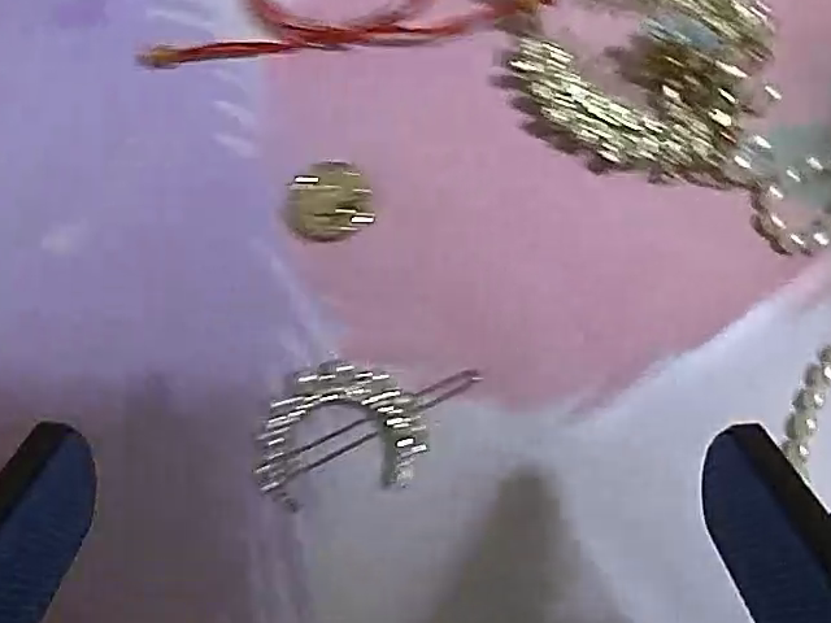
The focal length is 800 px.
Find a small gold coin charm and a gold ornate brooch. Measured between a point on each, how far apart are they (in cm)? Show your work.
Small gold coin charm: pixel (333, 203), depth ≈ 19.2 cm
Gold ornate brooch: pixel (634, 64), depth ≈ 19.4 cm
Difference across the image ≈ 8.4 cm
Depth difference = 19.4 - 19.2 = 0.2 cm
Straight-line distance = √(difference across the image² + depth difference²) = √(8.4² + 0.2²) = 8.4 cm
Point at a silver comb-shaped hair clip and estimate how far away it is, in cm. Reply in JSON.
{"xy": [348, 434], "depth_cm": 16.8}
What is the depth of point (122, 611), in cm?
15.7
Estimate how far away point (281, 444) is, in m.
0.169
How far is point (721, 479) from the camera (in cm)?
10.2
